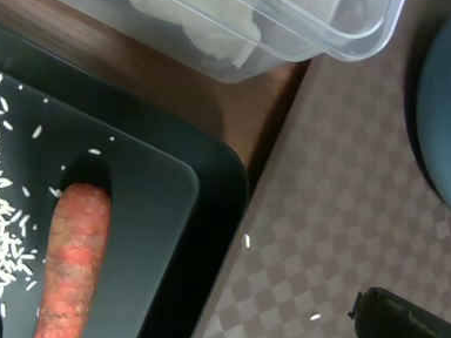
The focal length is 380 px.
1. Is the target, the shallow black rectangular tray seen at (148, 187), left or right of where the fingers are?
Left.
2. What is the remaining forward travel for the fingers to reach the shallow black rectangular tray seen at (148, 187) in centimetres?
11 cm.
